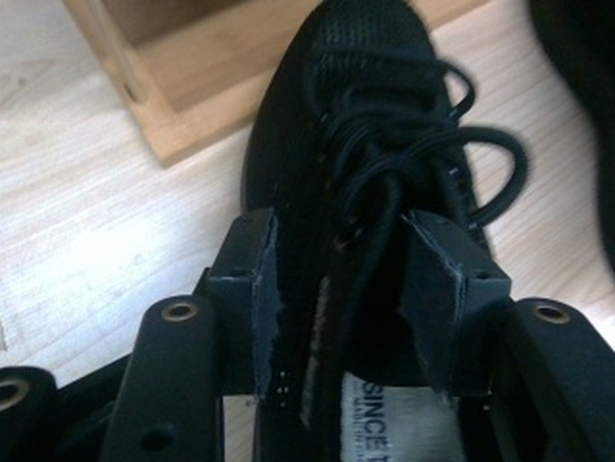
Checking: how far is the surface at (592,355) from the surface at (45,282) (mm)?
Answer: 214 mm
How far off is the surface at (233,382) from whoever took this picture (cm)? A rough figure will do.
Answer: 8 cm
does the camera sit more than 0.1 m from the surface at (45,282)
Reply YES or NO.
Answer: YES
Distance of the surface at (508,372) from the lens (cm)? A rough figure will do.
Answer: 7 cm
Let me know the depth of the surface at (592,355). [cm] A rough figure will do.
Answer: 6 cm
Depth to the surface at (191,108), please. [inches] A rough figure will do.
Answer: 9 in
